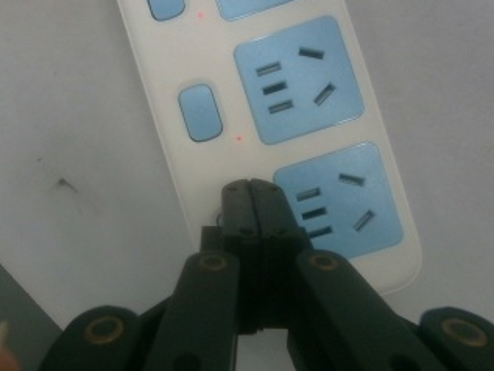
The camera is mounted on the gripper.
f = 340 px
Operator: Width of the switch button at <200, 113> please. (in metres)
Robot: 0.011
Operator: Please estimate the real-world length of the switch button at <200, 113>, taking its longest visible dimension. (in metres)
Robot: 0.018
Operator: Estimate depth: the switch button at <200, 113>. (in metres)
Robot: 0.109
